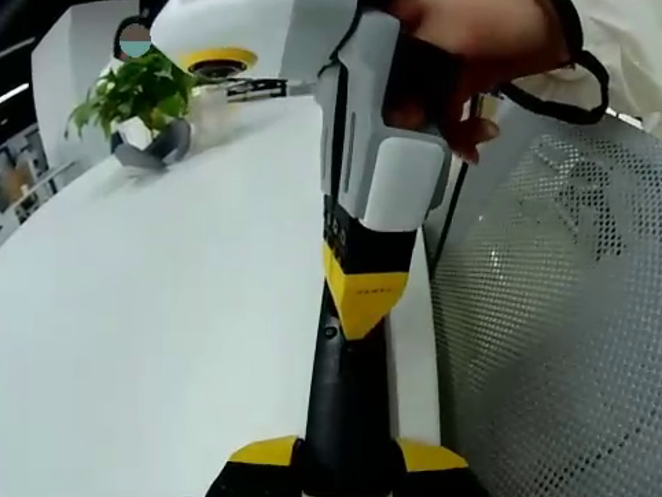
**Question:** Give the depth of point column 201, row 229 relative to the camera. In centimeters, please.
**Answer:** Depth: 28.0 cm.

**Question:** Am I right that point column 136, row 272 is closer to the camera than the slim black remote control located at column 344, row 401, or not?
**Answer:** No

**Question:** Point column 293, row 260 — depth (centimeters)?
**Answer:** It's roughly 22.7 cm from the lens.

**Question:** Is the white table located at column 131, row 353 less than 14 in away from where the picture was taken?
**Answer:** Yes

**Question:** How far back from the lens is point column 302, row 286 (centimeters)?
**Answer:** The depth is 20.2 cm.

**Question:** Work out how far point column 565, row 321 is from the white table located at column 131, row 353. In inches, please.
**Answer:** Around 10.4 in.

